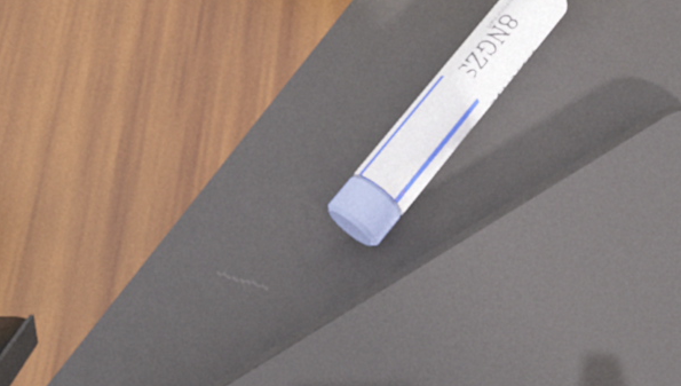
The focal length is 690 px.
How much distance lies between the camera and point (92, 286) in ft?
0.491

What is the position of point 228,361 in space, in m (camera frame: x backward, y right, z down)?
(-0.144, -0.024, 0.035)

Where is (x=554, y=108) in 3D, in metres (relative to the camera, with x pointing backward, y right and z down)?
(-0.161, 0.049, -0.019)

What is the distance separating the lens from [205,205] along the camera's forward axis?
15.5cm

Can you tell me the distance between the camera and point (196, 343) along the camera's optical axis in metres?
0.145

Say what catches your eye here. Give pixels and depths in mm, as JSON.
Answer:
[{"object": "marker", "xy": [457, 97], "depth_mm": 147}]

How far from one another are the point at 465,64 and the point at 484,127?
0.055 feet

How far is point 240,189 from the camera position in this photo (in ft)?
0.511

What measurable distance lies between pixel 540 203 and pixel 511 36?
0.122 ft

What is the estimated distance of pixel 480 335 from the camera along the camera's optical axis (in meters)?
0.137

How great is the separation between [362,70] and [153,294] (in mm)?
71

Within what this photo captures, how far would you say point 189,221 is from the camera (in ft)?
0.504

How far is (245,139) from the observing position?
160 millimetres

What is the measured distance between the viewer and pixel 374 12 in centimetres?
17.0
